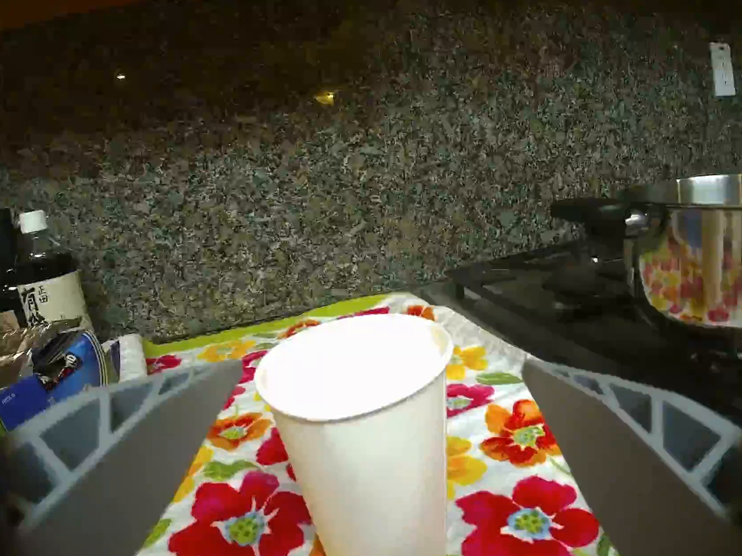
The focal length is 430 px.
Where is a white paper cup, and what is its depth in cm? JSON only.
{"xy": [351, 390], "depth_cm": 21.1}
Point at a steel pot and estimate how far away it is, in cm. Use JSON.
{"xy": [735, 255], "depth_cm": 23.4}
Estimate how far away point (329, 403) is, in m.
0.20
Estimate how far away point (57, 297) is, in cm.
43.7
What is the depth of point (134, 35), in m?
0.52
